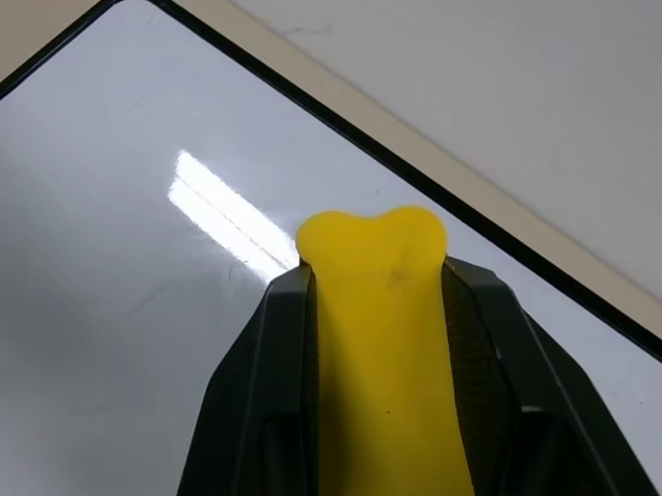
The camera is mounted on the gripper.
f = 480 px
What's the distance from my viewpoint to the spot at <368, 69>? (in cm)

14 cm

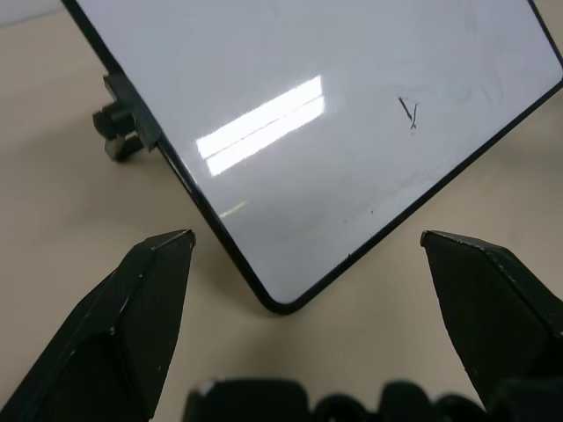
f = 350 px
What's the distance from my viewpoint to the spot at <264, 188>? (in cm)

16 cm

